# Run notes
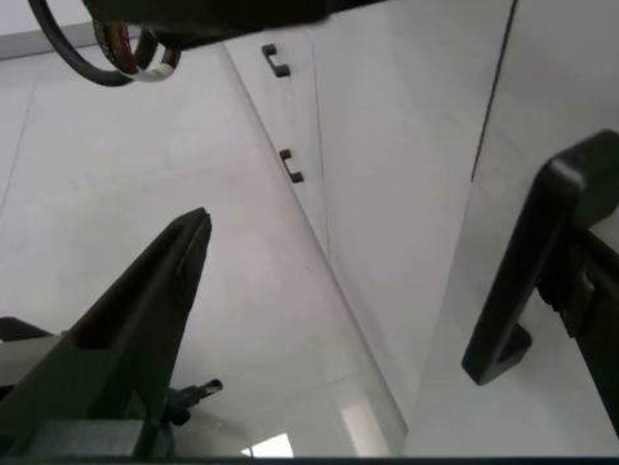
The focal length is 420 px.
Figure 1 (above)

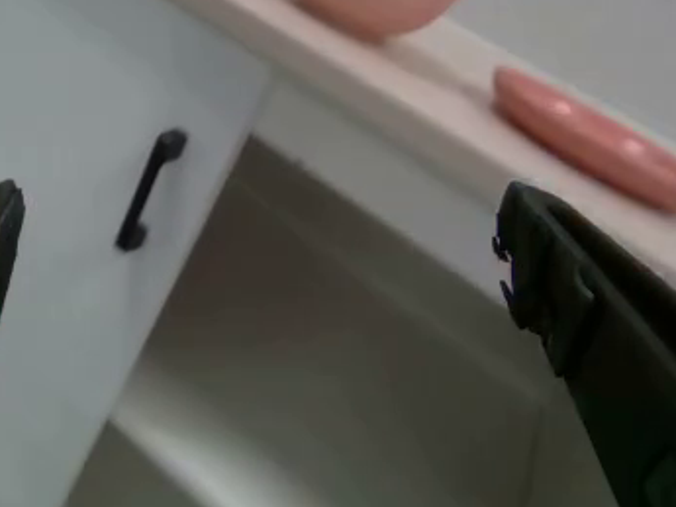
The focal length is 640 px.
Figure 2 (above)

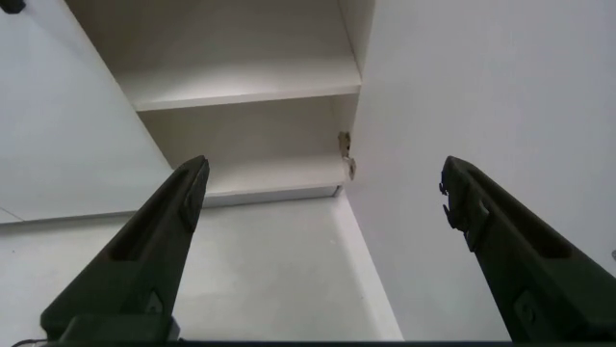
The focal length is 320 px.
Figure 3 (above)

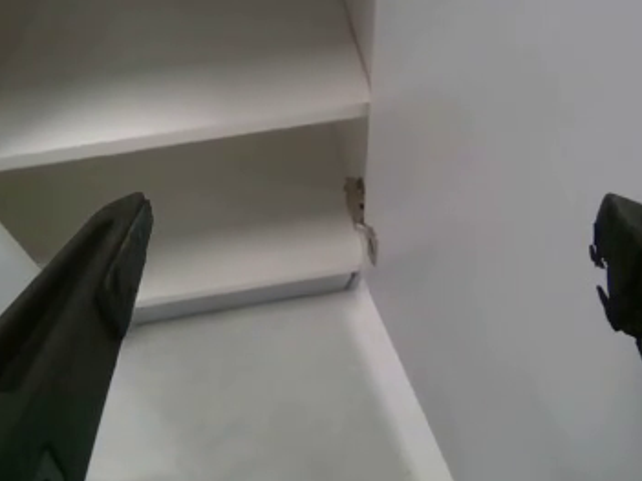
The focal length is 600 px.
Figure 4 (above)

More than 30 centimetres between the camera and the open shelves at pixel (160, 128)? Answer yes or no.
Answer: Yes
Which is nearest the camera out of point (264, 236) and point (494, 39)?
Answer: Point (494, 39)
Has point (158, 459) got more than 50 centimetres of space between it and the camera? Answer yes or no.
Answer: Yes
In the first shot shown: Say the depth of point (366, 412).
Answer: 67.8 centimetres
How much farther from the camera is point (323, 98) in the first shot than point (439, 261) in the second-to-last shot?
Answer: 18.4 centimetres
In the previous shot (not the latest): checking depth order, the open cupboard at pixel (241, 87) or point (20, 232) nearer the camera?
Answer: The open cupboard at pixel (241, 87)
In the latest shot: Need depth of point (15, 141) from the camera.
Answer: 51.5 centimetres
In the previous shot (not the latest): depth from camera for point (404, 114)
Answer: 36.9 centimetres
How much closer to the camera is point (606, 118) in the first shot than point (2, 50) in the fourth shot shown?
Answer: 43.5 centimetres
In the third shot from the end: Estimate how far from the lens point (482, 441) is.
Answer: 77.1 centimetres
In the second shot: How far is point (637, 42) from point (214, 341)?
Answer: 60.6 centimetres
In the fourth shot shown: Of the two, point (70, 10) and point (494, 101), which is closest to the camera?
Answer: Point (494, 101)
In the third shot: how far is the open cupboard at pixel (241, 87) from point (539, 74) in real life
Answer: 40.1 centimetres
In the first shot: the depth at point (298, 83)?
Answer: 66.4 centimetres
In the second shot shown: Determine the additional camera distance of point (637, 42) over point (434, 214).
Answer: 44.8 centimetres
